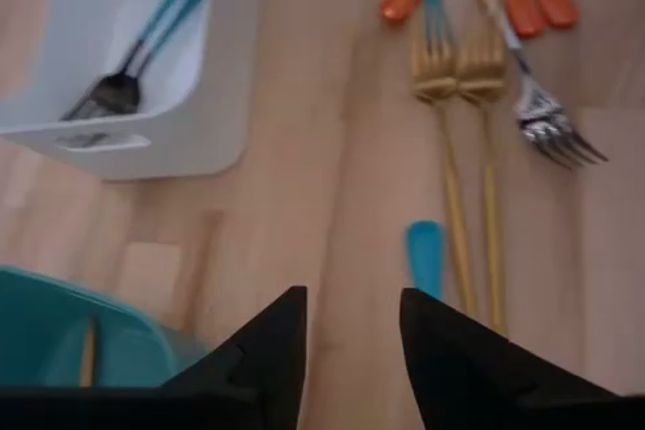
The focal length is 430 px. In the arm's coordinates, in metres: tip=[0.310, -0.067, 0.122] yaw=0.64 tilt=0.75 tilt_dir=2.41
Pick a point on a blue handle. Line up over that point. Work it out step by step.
Blue handle: at (426, 234)
Where the gripper would land: (385, 361)
Error right in the image: about 0.027 m
Error up in the image: about 0.067 m
Image right, in the arm's axes = (cos(yaw), sin(yaw)) = (cos(0.64), sin(0.64)) = (0.802, 0.597)
Image up, in the arm's axes = (-sin(yaw), cos(yaw)) = (-0.597, 0.802)
Move = error right * image right + error up * image up = 0.027 * (0.802, 0.597) + 0.067 * (-0.597, 0.802) = (-0.018, 0.070) m
New position = tip + move = (0.310, -0.067) + (-0.018, 0.070) = (0.292, 0.003) m
Length of the move = sqrt((-0.018)^2 + 0.070^2) = 0.072 m
Lined up to begin with (within 0.02 m)? 0.072 >= 0.02, so no
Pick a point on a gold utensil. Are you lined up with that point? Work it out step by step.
Gold utensil: at (434, 70)
Where the gripper would land: (385, 361)
Error right in the image: about 0.041 m
Error up in the image: about 0.177 m
Image right, in the arm's axes = (cos(yaw), sin(yaw)) = (cos(0.64), sin(0.64)) = (0.802, 0.597)
Image up, in the arm's axes = (-sin(yaw), cos(yaw)) = (-0.597, 0.802)
Move = error right * image right + error up * image up = 0.041 * (0.802, 0.597) + 0.177 * (-0.597, 0.802) = (-0.073, 0.166) m
New position = tip + move = (0.310, -0.067) + (-0.073, 0.166) = (0.237, 0.099) m
Length of the move = sqrt((-0.073)^2 + 0.166^2) = 0.181 m
Lined up (within 0.02 m)? 0.181 >= 0.02, so no
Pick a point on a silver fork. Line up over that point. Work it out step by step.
Silver fork: at (548, 129)
Where the gripper would land: (385, 361)
Error right in the image: about 0.100 m
Error up in the image: about 0.126 m
Image right, in the arm's axes = (cos(yaw), sin(yaw)) = (cos(0.64), sin(0.64)) = (0.802, 0.597)
Image up, in the arm's axes = (-sin(yaw), cos(yaw)) = (-0.597, 0.802)
Move = error right * image right + error up * image up = 0.100 * (0.802, 0.597) + 0.126 * (-0.597, 0.802) = (0.005, 0.161) m
New position = tip + move = (0.310, -0.067) + (0.005, 0.161) = (0.315, 0.094) m
Length of the move = sqrt(0.005^2 + 0.161^2) = 0.161 m
Lined up to begin with (within 0.02 m)? 0.161 >= 0.02, so no
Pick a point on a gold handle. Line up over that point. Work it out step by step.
Gold handle: at (460, 249)
Where the gripper would land: (385, 361)
Error right in the image: about 0.044 m
Error up in the image: about 0.058 m
Image right, in the arm's axes = (cos(yaw), sin(yaw)) = (cos(0.64), sin(0.64)) = (0.802, 0.597)
Image up, in the arm's axes = (-sin(yaw), cos(yaw)) = (-0.597, 0.802)
Move = error right * image right + error up * image up = 0.044 * (0.802, 0.597) + 0.058 * (-0.597, 0.802) = (0.001, 0.073) m
New position = tip + move = (0.310, -0.067) + (0.001, 0.073) = (0.311, 0.006) m
Length of the move = sqrt(0.001^2 + 0.073^2) = 0.073 m
Lined up to begin with (within 0.02 m)? 0.073 >= 0.02, so no
